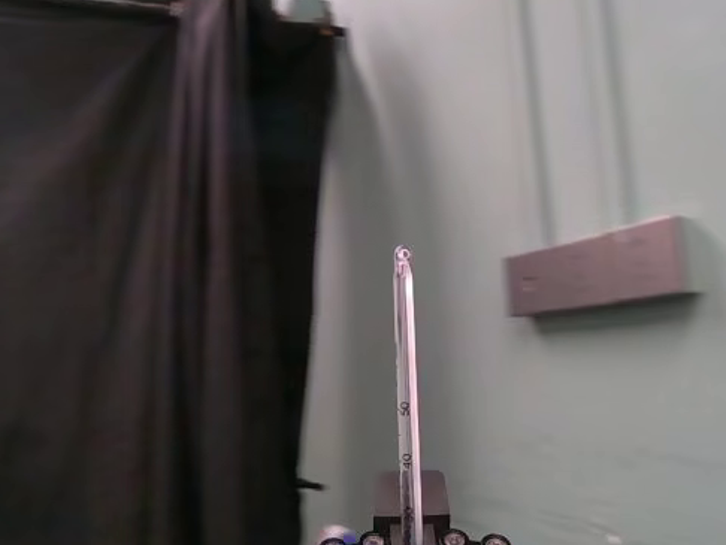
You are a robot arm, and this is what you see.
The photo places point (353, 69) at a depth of 51.9in.
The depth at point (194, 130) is 41.3in.
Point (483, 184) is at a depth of 37.2in.
